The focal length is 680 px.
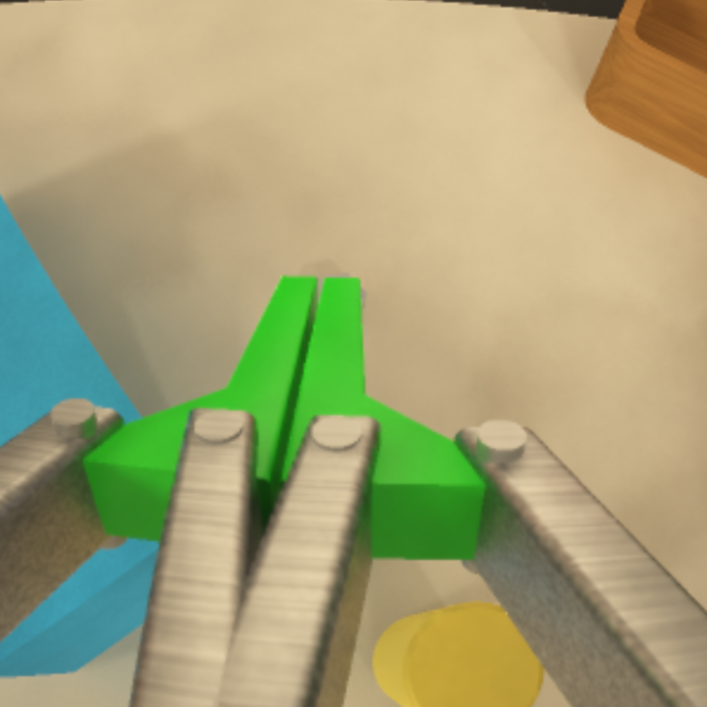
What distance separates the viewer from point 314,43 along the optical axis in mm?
218

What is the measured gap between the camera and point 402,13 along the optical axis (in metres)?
0.229

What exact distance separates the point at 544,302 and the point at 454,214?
0.037 m

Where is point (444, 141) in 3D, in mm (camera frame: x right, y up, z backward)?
(28, 66, -204)

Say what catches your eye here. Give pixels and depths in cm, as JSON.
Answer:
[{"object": "cylinder", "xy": [459, 670], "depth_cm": 9.6}]

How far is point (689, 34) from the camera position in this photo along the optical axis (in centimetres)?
23.5

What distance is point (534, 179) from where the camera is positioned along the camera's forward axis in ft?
0.656

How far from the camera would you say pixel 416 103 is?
0.210 metres

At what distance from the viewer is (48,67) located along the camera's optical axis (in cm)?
20.7

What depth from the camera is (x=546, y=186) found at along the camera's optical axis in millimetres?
199

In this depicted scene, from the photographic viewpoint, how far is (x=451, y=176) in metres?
0.198

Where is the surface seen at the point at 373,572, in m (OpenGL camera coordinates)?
(0.004, -0.050, -0.151)
